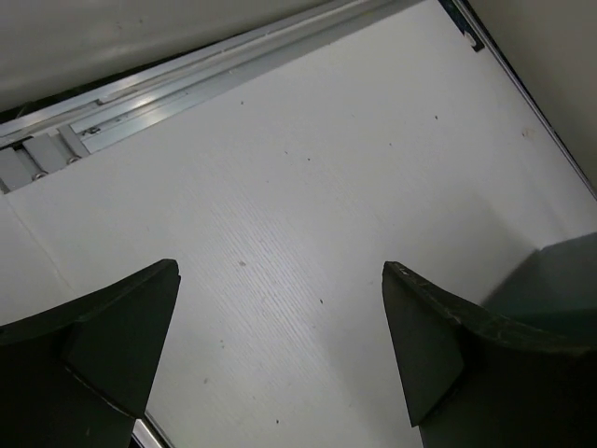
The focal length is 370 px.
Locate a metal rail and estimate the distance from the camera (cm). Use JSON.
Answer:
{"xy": [187, 89], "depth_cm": 38.2}

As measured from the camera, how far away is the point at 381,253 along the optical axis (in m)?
0.407

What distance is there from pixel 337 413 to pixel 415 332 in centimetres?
27.1

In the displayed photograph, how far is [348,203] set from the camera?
0.407m

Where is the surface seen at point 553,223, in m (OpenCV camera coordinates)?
(0.394, -0.006, 0.544)

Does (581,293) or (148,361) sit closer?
(148,361)

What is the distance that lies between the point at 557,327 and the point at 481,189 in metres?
0.222

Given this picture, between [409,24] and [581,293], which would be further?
[409,24]

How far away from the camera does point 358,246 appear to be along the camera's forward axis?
0.397 meters

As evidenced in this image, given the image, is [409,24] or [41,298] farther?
[409,24]

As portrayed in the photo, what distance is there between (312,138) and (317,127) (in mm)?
17

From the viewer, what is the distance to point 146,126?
0.346 m

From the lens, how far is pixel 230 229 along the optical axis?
1.136 ft

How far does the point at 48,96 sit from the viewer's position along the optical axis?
34.7cm

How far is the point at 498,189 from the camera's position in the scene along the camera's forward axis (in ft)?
1.691

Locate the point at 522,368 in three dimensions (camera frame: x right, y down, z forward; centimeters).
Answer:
(3.7, 2.3, 5.8)

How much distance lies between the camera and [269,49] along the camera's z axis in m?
0.439

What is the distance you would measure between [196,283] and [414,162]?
30.8 cm
